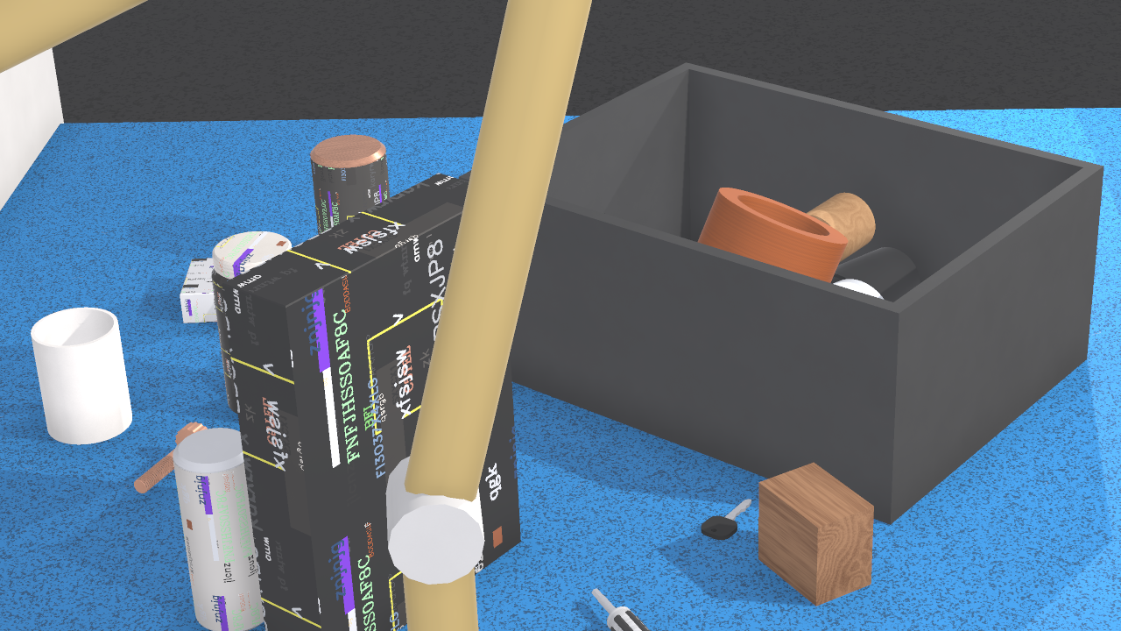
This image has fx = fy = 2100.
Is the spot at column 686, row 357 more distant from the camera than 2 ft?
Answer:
Yep.
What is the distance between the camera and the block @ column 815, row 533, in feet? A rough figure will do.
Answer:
5 ft.
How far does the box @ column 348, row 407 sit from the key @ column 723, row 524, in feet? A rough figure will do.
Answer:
1 ft.
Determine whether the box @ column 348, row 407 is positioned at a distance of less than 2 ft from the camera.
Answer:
Nope.
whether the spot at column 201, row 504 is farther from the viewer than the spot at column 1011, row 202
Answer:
Nope.
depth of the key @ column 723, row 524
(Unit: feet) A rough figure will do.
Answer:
5 ft.
